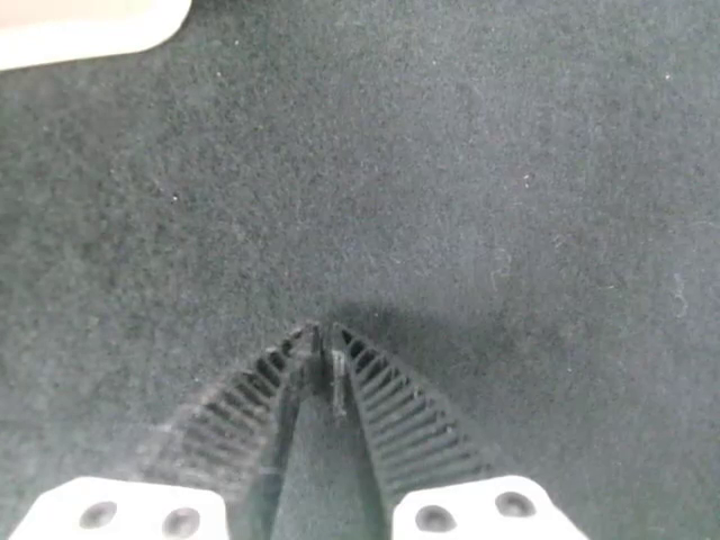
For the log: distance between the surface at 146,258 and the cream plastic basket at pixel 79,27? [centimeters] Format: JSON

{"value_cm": 5.8}

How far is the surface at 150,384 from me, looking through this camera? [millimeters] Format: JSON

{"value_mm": 129}

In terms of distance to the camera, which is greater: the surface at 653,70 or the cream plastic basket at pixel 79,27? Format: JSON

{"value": "surface at 653,70"}

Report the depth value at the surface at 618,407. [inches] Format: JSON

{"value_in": 5.6}

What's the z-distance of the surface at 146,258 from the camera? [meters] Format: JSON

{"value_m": 0.130}

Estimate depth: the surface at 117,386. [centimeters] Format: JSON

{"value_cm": 12.8}

